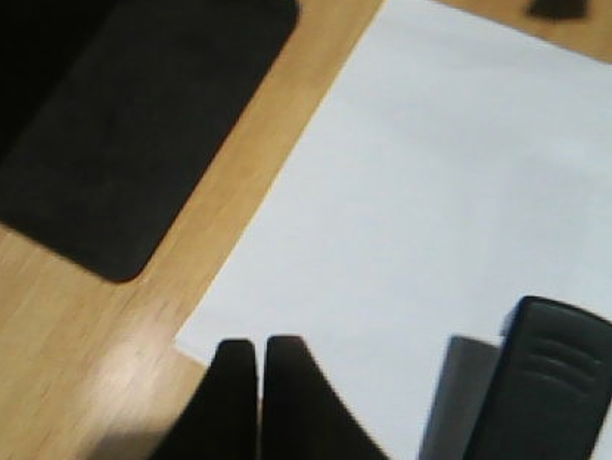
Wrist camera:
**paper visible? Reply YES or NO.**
YES

